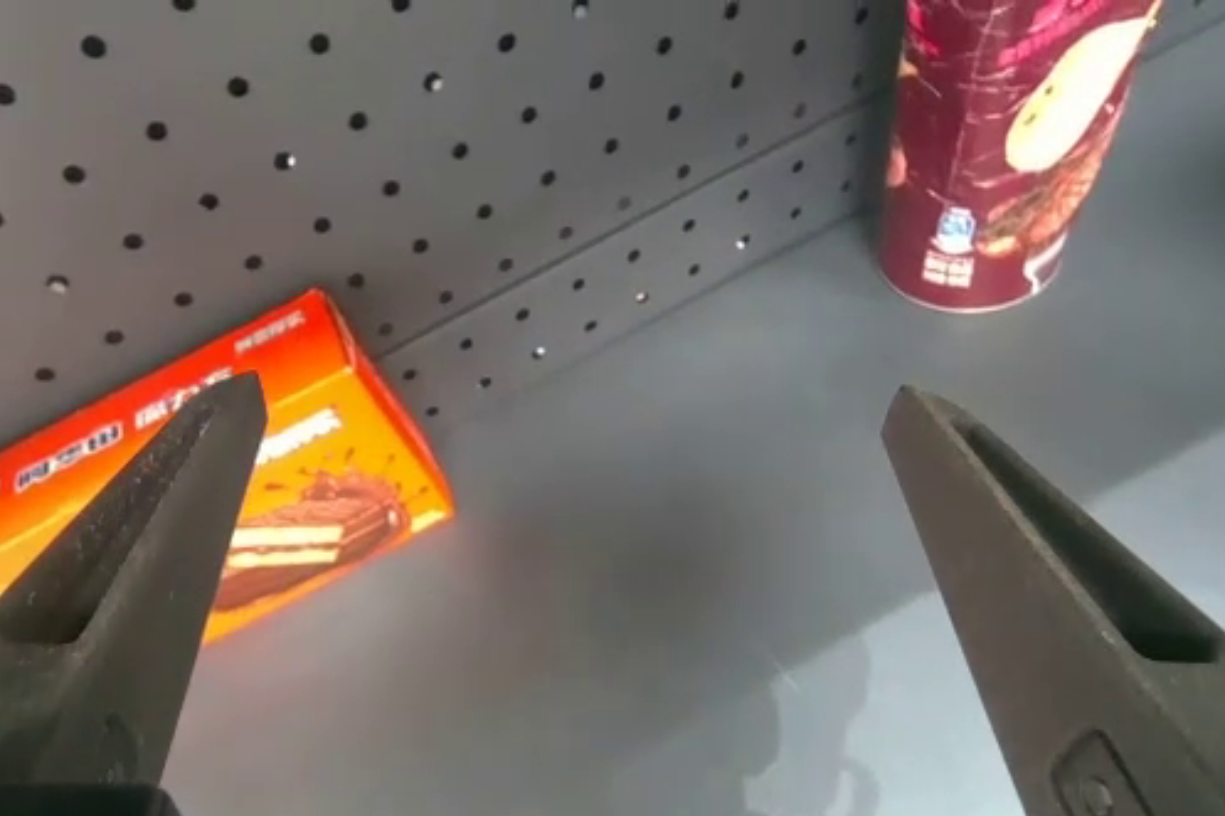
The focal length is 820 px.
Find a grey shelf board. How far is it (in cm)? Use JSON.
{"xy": [634, 679], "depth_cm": 27.3}
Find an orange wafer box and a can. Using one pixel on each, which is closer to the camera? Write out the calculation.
Orange wafer box: at (348, 491), depth ~ 28.6 cm
Can: at (1016, 65), depth ~ 23.2 cm
Depths: 23.2 < 28.6
Answer: can
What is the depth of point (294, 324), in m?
0.260
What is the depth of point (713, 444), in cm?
31.6
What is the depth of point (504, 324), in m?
0.320
